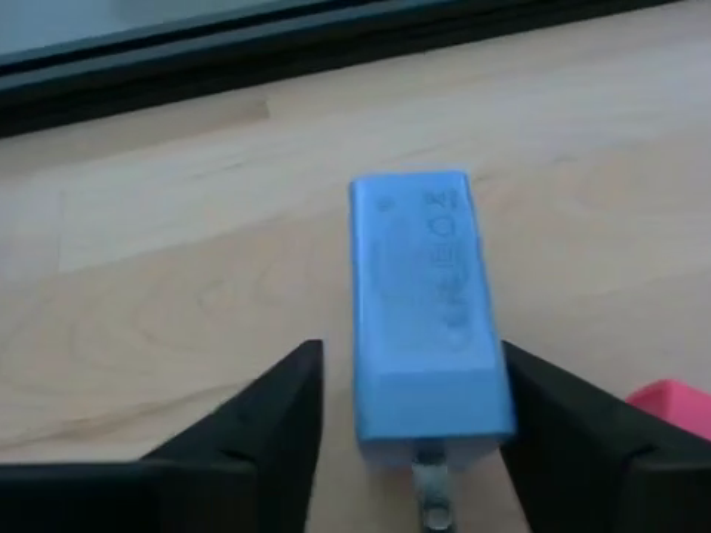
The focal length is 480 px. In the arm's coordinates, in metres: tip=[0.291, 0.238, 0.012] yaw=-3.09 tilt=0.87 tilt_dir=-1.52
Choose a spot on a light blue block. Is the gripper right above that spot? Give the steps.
Light blue block: pixel (433, 390)
Spot straight below the gripper: (401, 355)
Error right in the image: about 0.003 m
Error up in the image: about -0.015 m
Image right, in the arm's axes = (cos(yaw), sin(yaw)) = (cos(-3.09), sin(-3.09)) = (-0.999, -0.052)
Image up, in the arm's axes = (-sin(yaw), cos(yaw)) = (0.052, -0.999)
Move = error right * image right + error up * image up = 0.003 * (-0.999, -0.052) + (-0.015) * (0.052, -0.999) = (-0.004, 0.015) m
Goal = tip + move = (0.291, 0.238) + (-0.004, 0.015) = (0.287, 0.253) m
Distance to move = sqrt((-0.004)^2 + 0.015^2) = 0.016 m
Lined up (within 0.02 m)? 0.016 < 0.02, so yes
